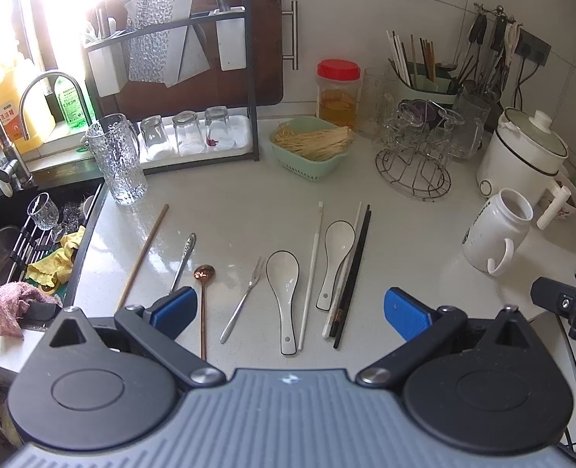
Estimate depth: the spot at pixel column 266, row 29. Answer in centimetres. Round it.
About 46 centimeters.
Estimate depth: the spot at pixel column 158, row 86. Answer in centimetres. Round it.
About 48 centimeters.
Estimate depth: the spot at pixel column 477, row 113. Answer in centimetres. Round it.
About 49 centimeters.
